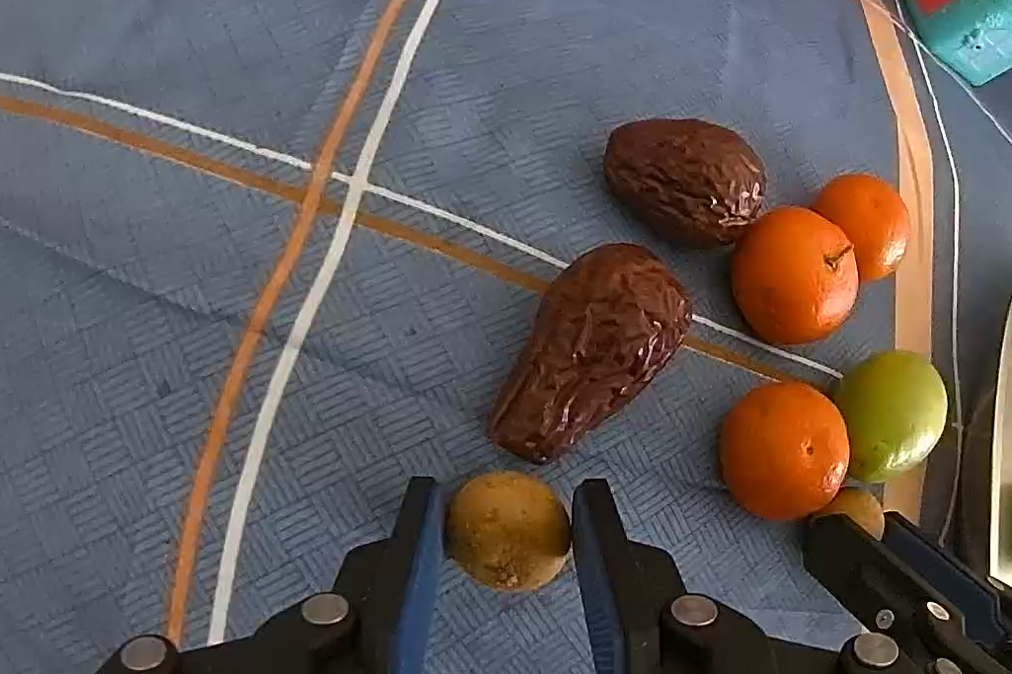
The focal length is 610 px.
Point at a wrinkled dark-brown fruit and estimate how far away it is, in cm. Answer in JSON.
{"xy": [591, 351], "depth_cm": 12.4}
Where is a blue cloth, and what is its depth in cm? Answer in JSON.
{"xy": [98, 233], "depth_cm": 11.7}
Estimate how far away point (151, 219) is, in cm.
12.2
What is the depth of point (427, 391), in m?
0.133
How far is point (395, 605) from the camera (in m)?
0.078
